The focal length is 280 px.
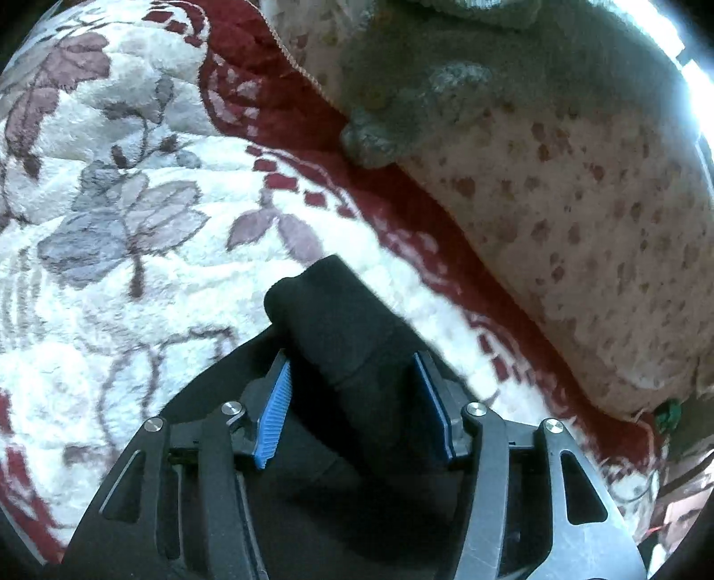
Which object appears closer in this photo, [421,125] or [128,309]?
[128,309]

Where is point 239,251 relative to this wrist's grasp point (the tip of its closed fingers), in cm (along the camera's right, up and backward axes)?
(-7.0, 6.0, -2.7)

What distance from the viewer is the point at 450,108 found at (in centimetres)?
22.1

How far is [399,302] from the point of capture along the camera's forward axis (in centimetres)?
19.4

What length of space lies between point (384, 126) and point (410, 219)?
0.336ft

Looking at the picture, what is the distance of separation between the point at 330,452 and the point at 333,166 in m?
0.246

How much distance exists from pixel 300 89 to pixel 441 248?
0.796 feet

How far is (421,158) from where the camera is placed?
280 millimetres

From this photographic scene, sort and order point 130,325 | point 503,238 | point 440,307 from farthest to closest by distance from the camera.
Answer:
point 503,238 → point 440,307 → point 130,325

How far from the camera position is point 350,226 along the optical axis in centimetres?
21.9

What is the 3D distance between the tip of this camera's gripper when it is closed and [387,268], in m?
0.097

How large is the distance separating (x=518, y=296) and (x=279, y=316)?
32.9 cm

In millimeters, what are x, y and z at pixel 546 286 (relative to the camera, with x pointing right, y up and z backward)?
(262, 9, -307)

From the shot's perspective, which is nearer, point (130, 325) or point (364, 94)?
point (130, 325)

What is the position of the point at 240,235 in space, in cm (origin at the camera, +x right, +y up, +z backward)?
(-7.3, 3.7, -16.4)

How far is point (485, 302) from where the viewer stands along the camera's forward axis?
0.280 m

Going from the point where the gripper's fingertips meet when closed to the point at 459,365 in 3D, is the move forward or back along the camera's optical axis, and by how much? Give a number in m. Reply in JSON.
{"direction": "forward", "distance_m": 0.070}

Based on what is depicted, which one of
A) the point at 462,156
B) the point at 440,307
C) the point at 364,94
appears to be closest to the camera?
the point at 440,307

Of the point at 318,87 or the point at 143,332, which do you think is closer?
the point at 143,332

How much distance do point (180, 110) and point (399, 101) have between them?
214mm

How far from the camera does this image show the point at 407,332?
0.414ft

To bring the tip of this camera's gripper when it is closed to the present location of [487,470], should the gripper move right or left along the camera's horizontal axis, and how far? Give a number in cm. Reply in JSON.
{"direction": "right", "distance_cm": 3.3}

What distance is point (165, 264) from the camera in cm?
12.8

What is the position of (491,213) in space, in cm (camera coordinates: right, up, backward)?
(16.5, 9.5, -28.9)

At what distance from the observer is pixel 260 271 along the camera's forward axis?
0.158m

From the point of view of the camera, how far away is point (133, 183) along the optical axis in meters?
0.146

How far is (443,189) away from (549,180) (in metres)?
0.147
